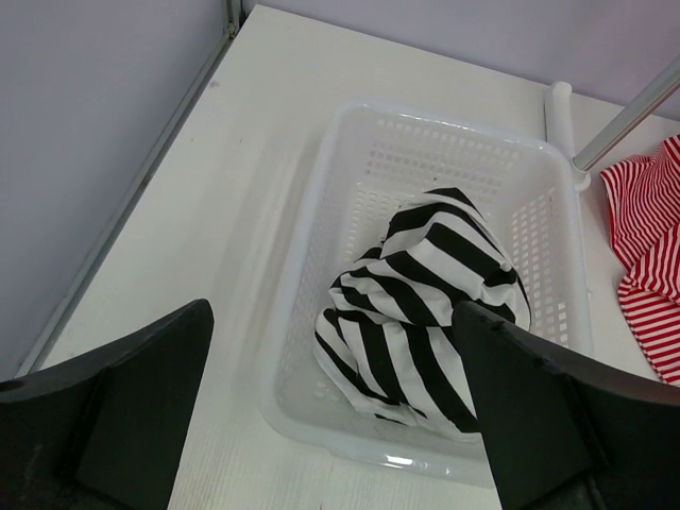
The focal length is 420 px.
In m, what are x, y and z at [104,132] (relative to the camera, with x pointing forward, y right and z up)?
(0.442, -0.255, 0.136)

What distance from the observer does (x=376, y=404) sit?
377 millimetres

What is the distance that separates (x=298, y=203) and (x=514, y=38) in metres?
0.428

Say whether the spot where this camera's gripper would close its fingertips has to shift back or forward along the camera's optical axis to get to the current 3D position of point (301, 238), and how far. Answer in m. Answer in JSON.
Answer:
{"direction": "forward", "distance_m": 0.213}

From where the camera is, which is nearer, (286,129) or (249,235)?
(249,235)

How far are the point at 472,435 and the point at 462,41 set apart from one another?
0.572m

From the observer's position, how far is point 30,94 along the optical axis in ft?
1.105

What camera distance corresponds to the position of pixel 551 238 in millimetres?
419

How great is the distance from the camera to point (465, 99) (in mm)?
623

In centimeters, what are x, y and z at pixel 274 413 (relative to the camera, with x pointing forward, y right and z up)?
(29.1, -4.7, -10.9)

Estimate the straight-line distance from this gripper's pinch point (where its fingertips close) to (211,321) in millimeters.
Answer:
45

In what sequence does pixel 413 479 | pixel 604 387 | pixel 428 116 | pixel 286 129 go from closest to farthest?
1. pixel 604 387
2. pixel 413 479
3. pixel 428 116
4. pixel 286 129

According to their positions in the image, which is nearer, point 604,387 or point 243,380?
point 604,387

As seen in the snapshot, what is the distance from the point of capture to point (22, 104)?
333 millimetres

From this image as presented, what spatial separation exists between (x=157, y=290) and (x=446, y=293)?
0.291 meters

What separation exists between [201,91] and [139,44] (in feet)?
0.389

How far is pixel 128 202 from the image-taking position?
0.483 metres

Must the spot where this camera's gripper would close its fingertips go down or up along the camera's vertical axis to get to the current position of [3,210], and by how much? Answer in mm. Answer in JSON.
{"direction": "up", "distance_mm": 60}

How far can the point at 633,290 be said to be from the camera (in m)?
0.493

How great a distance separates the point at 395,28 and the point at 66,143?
1.646ft

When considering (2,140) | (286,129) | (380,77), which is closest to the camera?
(2,140)

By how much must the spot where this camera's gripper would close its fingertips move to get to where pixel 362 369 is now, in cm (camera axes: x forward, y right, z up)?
(21.2, 2.0, -7.7)

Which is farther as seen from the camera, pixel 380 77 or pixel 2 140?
pixel 380 77

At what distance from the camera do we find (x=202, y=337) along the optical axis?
0.452 feet

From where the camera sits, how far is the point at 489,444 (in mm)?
119

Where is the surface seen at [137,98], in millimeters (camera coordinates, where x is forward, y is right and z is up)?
(484, -240, 189)

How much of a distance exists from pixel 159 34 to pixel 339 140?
0.888ft
